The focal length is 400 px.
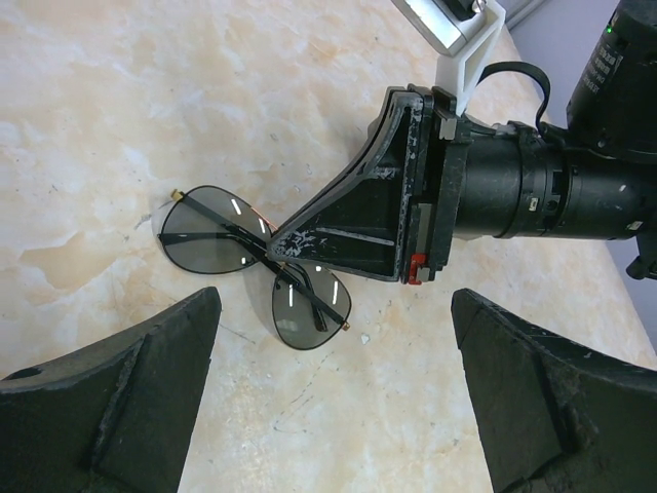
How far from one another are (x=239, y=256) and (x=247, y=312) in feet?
0.125

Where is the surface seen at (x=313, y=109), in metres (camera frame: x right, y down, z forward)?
(-0.018, -0.127, 0.368)

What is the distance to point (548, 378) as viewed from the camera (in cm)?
8.2

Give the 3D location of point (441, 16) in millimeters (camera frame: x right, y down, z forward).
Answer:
(49, -103, 178)

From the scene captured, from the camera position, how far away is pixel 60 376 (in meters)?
0.071

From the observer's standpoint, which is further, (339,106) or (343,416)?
(339,106)

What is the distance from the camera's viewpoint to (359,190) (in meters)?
0.216

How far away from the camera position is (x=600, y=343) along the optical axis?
21.27 inches

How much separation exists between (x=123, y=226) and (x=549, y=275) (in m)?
0.501

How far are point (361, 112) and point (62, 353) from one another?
0.329m

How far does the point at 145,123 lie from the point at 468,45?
0.205 meters

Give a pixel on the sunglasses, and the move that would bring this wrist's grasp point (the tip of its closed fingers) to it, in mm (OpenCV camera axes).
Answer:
[216,233], offset (-77, -28, 111)

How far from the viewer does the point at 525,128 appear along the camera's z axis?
0.211 meters

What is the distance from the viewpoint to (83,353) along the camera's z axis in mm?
88

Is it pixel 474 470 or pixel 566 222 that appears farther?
pixel 474 470

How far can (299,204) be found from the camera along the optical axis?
12.50 inches

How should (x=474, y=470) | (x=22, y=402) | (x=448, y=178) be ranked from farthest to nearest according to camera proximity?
1. (x=474, y=470)
2. (x=448, y=178)
3. (x=22, y=402)

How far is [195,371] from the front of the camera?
0.125 meters
